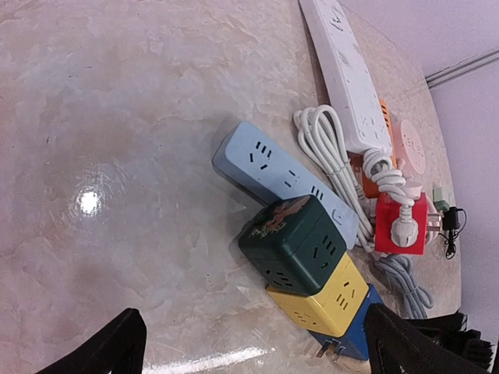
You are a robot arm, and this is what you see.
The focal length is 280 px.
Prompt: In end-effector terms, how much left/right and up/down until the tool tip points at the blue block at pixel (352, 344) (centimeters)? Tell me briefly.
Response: Shift 9.5 cm right and 14.1 cm down.

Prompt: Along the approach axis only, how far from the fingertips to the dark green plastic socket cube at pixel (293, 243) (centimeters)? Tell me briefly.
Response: 8.3 cm forward.

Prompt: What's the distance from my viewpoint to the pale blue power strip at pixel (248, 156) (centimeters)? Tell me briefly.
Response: Roughly 22.6 cm.

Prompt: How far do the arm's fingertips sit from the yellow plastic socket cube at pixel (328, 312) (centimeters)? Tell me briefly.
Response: approx 13.3 cm

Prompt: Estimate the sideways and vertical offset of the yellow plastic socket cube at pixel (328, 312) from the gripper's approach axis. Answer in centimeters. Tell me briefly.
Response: It's 6.2 cm right and 9.1 cm down.

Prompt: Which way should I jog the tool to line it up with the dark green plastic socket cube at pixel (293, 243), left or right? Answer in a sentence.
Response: It's right for the dark green plastic socket cube at pixel (293, 243).

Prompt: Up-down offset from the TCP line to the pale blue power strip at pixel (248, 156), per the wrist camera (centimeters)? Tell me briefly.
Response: I'd say 1.1 cm up.

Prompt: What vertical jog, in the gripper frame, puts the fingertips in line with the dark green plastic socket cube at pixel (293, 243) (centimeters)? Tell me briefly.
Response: The gripper should go 2.5 cm down.

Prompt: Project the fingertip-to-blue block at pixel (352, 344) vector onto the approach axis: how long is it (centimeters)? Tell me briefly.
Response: Estimated 6.8 cm.

